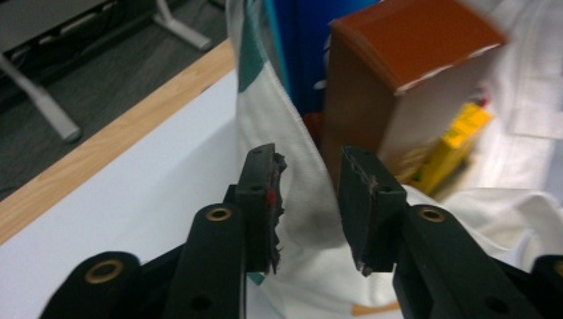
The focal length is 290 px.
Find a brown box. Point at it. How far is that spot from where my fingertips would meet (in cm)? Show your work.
Where the fingertips would meet: at (307, 176), depth ≈ 11.2 cm
Brown box: at (413, 47), depth ≈ 12.1 cm
Ahead = object depth - fingertip depth = 12.1 - 11.2 = 0.9 cm
Right of the fingertips ≈ 4.6 cm
Down from the fingertips ≈ -5.4 cm
Distance = √(ahead² + right² + down²) = √(0.9² + 4.6² + (-5.4)²) = 7.2 cm
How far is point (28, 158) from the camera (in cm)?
118.8
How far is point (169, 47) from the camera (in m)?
1.513
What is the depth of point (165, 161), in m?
0.328
